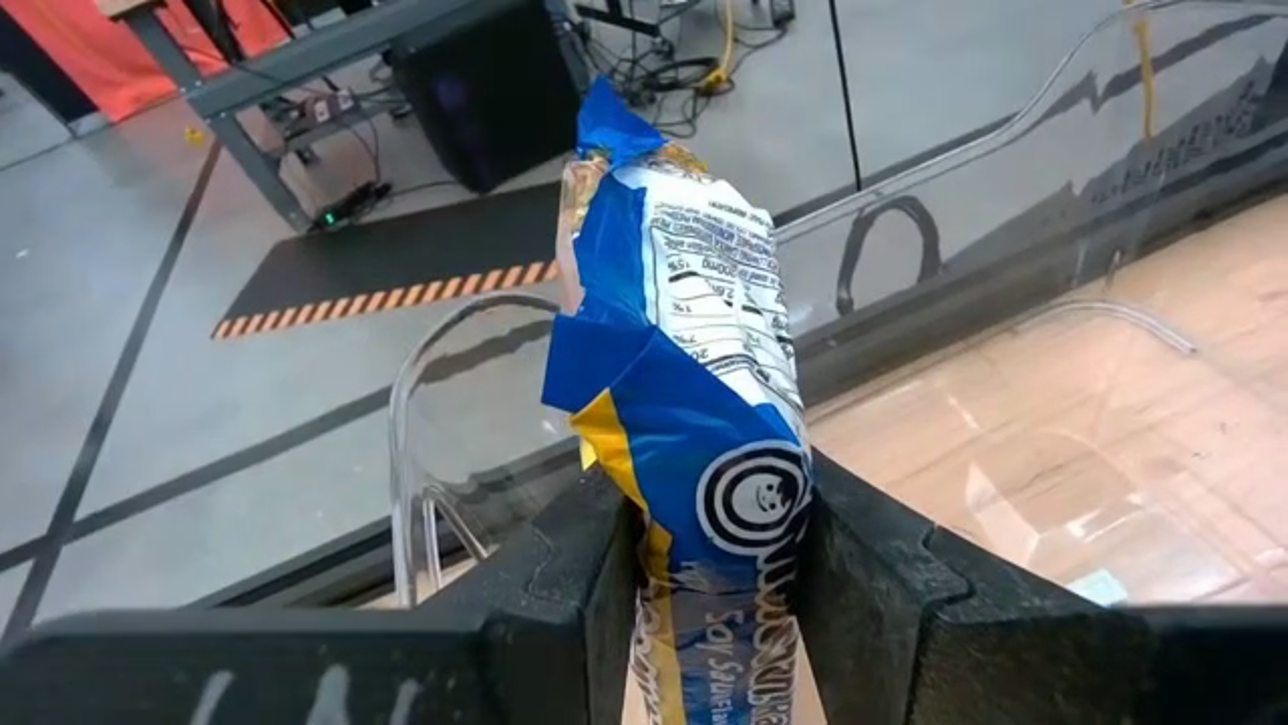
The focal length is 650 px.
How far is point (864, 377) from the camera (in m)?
0.24
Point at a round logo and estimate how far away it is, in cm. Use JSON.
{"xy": [753, 486], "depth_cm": 8.1}
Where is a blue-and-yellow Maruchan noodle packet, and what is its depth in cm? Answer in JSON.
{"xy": [673, 359], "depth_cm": 8.0}
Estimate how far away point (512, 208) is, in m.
2.01
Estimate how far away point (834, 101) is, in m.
2.01
